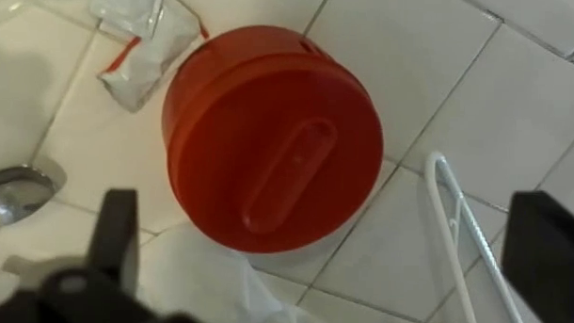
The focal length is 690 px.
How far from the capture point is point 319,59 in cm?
36.3

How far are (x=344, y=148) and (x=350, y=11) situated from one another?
87 mm

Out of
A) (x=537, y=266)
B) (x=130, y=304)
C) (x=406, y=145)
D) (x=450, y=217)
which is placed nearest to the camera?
(x=130, y=304)

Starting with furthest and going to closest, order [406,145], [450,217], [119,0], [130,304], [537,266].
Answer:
[450,217] > [406,145] > [119,0] > [537,266] > [130,304]

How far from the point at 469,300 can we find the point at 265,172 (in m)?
0.226

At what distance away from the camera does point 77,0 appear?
361mm

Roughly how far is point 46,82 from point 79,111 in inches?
1.04

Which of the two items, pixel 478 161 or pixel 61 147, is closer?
pixel 61 147

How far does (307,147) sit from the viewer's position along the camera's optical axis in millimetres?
366

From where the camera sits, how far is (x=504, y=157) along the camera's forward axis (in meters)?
0.502

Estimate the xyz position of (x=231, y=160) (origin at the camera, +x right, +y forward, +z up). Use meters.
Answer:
(-0.030, 0.363, 0.001)

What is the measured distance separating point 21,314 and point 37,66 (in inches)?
11.41

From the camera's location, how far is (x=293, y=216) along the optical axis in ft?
1.291

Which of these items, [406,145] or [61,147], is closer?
[61,147]

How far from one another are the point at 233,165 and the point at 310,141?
0.139 ft

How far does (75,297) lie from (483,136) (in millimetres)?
414

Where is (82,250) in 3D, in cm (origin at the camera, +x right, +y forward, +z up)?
(-13.4, 44.2, -5.9)

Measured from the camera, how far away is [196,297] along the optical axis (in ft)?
1.531

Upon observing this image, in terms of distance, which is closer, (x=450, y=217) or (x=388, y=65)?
(x=388, y=65)

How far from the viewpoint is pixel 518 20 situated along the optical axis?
44.8 centimetres

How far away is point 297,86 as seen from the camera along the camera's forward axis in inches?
13.91

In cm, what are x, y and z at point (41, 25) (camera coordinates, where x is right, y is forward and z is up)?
(-13.4, 36.2, 7.4)

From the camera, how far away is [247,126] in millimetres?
356
